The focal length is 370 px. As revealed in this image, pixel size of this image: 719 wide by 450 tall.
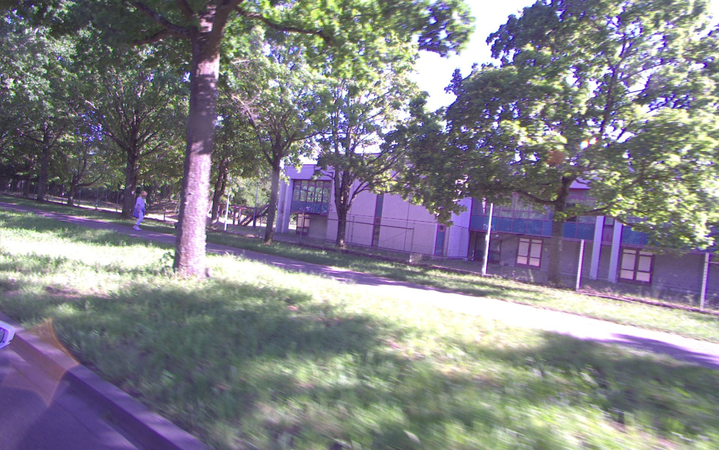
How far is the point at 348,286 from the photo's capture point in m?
7.82

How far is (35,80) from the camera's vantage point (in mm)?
12056

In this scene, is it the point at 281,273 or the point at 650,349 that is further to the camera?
the point at 281,273

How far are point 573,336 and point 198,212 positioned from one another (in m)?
6.43

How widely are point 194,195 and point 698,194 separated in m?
10.9

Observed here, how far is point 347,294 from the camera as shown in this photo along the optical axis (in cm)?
679

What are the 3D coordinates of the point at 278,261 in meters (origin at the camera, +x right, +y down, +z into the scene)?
(-2.53, 0.77, 11.29)

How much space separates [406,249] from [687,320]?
20891 millimetres

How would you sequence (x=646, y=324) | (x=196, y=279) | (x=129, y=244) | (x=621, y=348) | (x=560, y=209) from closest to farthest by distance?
(x=621, y=348) → (x=196, y=279) → (x=646, y=324) → (x=129, y=244) → (x=560, y=209)

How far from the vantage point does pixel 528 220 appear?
2937 centimetres

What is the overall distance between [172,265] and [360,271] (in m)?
5.35

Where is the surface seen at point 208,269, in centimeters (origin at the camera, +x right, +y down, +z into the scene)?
(-334, 72, 810)

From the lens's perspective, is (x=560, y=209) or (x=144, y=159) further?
(x=144, y=159)

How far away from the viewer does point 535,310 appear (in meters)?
8.00

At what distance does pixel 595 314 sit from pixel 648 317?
1526mm

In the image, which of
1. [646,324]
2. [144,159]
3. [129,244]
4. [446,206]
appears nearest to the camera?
[646,324]

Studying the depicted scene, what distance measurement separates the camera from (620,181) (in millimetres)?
12258

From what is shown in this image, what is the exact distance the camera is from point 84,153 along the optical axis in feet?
105

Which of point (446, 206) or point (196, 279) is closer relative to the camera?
point (196, 279)

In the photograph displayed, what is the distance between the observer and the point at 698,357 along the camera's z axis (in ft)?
18.7

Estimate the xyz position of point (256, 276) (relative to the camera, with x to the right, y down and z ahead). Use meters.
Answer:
(-2.17, 0.82, 7.65)

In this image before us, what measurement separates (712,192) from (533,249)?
23.8m

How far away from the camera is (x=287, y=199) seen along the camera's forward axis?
4358 centimetres
